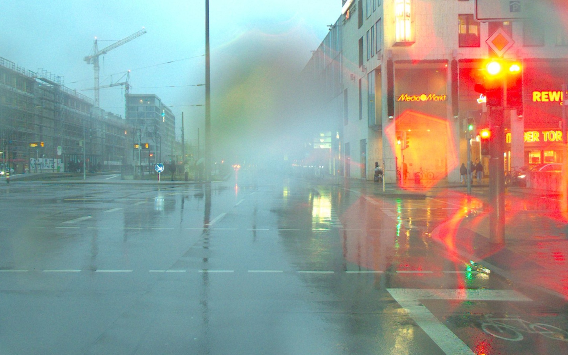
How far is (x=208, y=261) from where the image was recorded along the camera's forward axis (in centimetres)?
860

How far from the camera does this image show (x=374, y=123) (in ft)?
185

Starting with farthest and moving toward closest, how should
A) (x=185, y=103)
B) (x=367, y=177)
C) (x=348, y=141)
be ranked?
(x=348, y=141) → (x=367, y=177) → (x=185, y=103)

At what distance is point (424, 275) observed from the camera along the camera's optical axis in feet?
25.5

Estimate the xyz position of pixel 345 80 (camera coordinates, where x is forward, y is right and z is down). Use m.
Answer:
(61.18, 6.62, -9.91)

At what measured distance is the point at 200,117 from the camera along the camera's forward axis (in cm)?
3957

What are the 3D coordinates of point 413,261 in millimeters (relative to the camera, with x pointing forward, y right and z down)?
(8964, 2009, 1251)

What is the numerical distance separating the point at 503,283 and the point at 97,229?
8653 mm

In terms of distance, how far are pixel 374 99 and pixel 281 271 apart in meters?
42.0

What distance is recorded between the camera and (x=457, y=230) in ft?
41.8

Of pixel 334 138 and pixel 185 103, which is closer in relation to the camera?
pixel 185 103

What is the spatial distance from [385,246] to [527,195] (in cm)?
2200

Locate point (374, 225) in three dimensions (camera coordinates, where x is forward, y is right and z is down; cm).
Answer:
(5118, 805, 403)

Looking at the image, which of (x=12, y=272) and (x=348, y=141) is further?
(x=348, y=141)

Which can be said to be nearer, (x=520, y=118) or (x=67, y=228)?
(x=67, y=228)

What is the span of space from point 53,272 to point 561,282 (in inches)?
262

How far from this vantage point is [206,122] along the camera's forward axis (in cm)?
4540

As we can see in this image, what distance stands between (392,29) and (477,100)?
2059mm

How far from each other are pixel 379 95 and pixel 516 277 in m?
41.8

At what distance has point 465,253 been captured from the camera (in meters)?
9.77

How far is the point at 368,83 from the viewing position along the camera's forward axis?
5102 cm

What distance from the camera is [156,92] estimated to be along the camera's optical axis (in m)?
38.8

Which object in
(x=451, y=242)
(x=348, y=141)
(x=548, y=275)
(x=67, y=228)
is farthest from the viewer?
(x=348, y=141)
